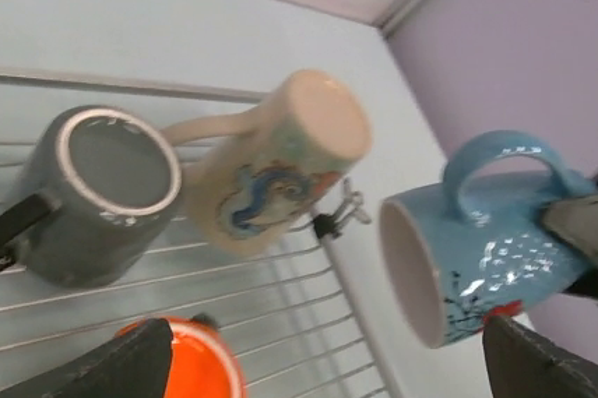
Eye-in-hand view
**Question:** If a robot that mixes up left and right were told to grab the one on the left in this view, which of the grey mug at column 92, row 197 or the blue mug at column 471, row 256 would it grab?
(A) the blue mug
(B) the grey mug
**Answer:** (A)

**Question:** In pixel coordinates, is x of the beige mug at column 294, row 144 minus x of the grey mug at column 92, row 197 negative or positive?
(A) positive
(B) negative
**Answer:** (A)

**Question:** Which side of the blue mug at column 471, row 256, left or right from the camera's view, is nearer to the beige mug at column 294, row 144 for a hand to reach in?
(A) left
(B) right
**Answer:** (A)

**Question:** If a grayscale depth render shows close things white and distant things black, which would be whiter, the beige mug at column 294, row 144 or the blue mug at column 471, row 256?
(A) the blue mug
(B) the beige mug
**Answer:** (A)

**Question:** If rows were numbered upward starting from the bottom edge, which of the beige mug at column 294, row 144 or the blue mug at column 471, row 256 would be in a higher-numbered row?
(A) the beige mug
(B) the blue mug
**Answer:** (A)

